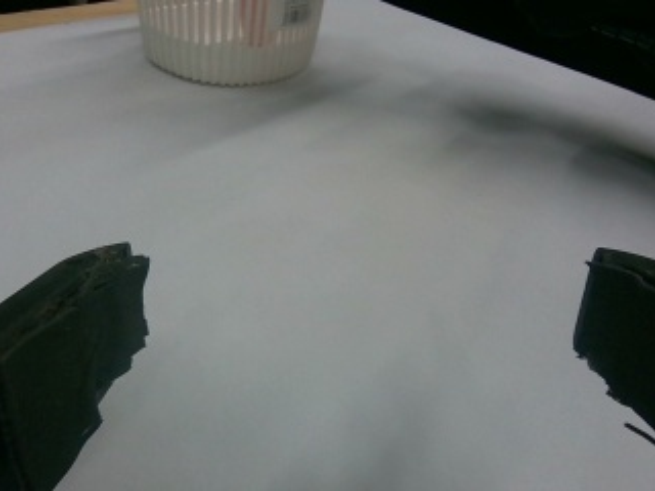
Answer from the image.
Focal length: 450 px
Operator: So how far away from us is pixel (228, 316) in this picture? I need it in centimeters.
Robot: 18.6 centimeters from the camera.
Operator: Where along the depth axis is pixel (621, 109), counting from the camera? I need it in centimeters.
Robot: Approximately 46.1 centimeters.
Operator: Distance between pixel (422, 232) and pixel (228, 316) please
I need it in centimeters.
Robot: roughly 12.1 centimeters
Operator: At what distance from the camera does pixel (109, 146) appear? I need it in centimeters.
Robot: Somewhere near 26.0 centimeters.
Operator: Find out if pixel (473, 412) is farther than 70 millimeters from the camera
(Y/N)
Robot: Y
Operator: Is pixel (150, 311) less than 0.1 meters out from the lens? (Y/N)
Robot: N
